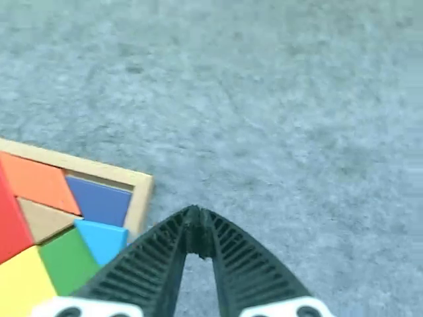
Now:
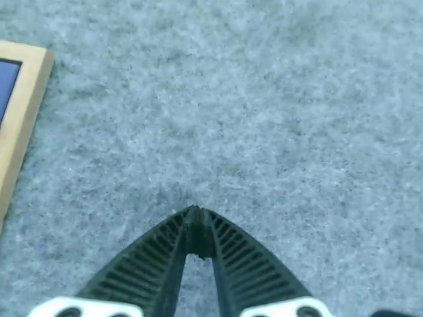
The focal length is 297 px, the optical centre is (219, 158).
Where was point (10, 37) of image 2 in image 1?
[121, 159]
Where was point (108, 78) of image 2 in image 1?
[196, 198]
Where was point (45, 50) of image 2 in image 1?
[149, 176]
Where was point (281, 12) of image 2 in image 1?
[338, 146]
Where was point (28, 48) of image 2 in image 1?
[138, 175]
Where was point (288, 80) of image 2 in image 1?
[343, 207]
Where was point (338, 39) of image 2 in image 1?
[388, 172]
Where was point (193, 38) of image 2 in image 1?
[264, 166]
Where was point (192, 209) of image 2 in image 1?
on the gripper
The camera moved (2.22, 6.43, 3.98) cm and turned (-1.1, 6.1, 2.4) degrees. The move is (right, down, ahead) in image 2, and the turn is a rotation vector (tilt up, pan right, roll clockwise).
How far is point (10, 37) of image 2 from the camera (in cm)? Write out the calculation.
Match in image 1: (121, 159)
Lens distortion: small
Without the rotation = (121, 159) rotated by (1.1, -6.1, -2.4) degrees = (85, 158)
Parallax in y = 158 - 37 = 121 px
Pixels from centre = 158 - 158 = 0 px
Depth = (focal length · move down - pixels from centre · move ahead) / parallax = (297 · 6.43 - 0 · 3.98) / 121 = (1909.71 - 0) / 121 = 1909.71 / 121 = 15.8 cm
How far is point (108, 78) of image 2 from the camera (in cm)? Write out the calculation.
Match in image 1: (196, 198)
Lens distortion: small
Without the rotation = (196, 198) rotated by (1.1, -6.1, -2.4) degrees = (166, 194)
Parallax in y = 194 - 78 = 116 px
Pixels from centre = 194 - 158 = 36 px
Depth = (focal length · move down - pixels from centre · move ahead) / parallax = (297 · 6.43 - 36 · 3.98) / 116 = (1909.71 - 143.28) / 116 = 1766.43 / 116 = 15.2 cm
